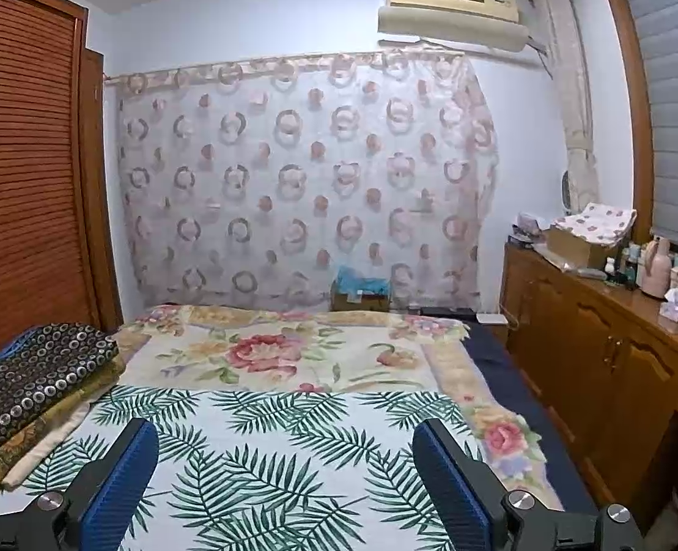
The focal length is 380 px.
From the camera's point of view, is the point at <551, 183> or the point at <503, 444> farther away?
The point at <551, 183>

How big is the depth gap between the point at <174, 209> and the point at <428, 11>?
0.48m

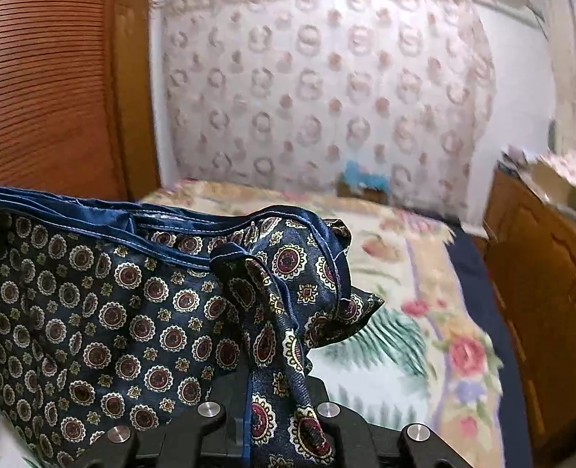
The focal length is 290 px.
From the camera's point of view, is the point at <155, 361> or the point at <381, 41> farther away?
The point at <381, 41>

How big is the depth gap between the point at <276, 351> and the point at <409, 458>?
0.04m

